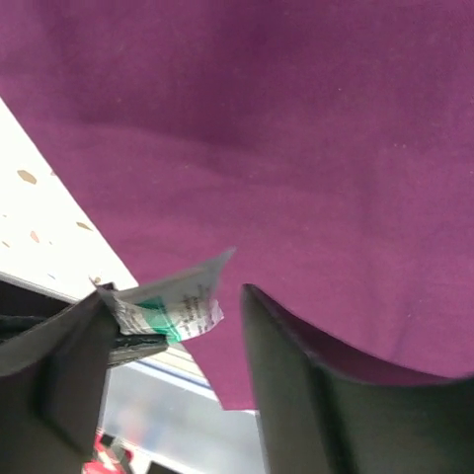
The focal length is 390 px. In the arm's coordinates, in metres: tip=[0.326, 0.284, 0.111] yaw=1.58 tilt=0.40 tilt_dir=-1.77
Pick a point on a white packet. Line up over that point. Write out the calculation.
White packet: pixel (177, 306)
Going straight down, the gripper lands at: (246, 157)
Offset right in the image ≈ 0.006 m (measured in the arm's xy plane; from this camera angle, the point appears left of the landing spot)
Offset up in the image ≈ 0.009 m (measured in the arm's xy plane; from this camera angle, the point appears below the landing spot)
Image right, in the arm's axes = (cos(yaw), sin(yaw)) = (cos(1.58), sin(1.58)) = (-0.009, 1.000)
Image up, in the arm's axes = (-sin(yaw), cos(yaw)) = (-1.000, -0.009)
Move = offset right × image right + offset up × image up = 0.006 × (-0.009, 1.000) + 0.009 × (-1.000, -0.009) = (-0.009, 0.006) m
New position = tip + move = (0.326, 0.284) + (-0.009, 0.006) = (0.317, 0.290) m
Distance to move = √((-0.009)² + 0.006²) = 0.011 m
Lined up already (within 0.02 m)? 0.011 < 0.02, so yes
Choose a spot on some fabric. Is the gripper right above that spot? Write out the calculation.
Fabric: pixel (310, 135)
Going straight down, the gripper lands at: (246, 157)
Offset right in the image ≈ 0.030 m
Offset up in the image ≈ 0.020 m
Image right, in the arm's axes = (cos(yaw), sin(yaw)) = (cos(1.58), sin(1.58)) = (-0.009, 1.000)
Image up, in the arm's axes = (-sin(yaw), cos(yaw)) = (-1.000, -0.009)
Move = offset right × image right + offset up × image up = 0.030 × (-0.009, 1.000) + 0.020 × (-1.000, -0.009) = (-0.020, 0.030) m
New position = tip + move = (0.326, 0.284) + (-0.020, 0.030) = (0.306, 0.314) m
Distance to move = √((-0.020)² + 0.030²) = 0.036 m
Lined up (within 0.02 m)? 0.036 ≥ 0.02, so no
